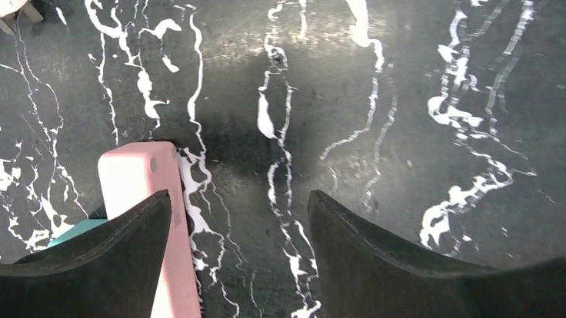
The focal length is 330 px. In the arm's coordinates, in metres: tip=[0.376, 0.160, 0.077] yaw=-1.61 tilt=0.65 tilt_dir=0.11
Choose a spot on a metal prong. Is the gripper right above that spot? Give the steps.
Metal prong: at (30, 11)
Going straight down, the gripper lands at: (248, 163)
Offset right in the image ≈ -0.123 m
Offset up in the image ≈ 0.089 m
Image right, in the arm's axes = (cos(yaw), sin(yaw)) = (cos(-1.61), sin(-1.61)) = (-0.039, -0.999)
Image up, in the arm's axes = (-sin(yaw), cos(yaw)) = (0.999, -0.039)
Move = offset right × image right + offset up × image up = -0.123 × (-0.039, -0.999) + 0.089 × (0.999, -0.039) = (0.094, 0.119) m
Goal = tip + move = (0.376, 0.160) + (0.094, 0.119) = (0.470, 0.279) m
Length of the move = √(0.094² + 0.119²) = 0.152 m
Lined up (within 0.02 m)? 0.152 ≥ 0.02, so no
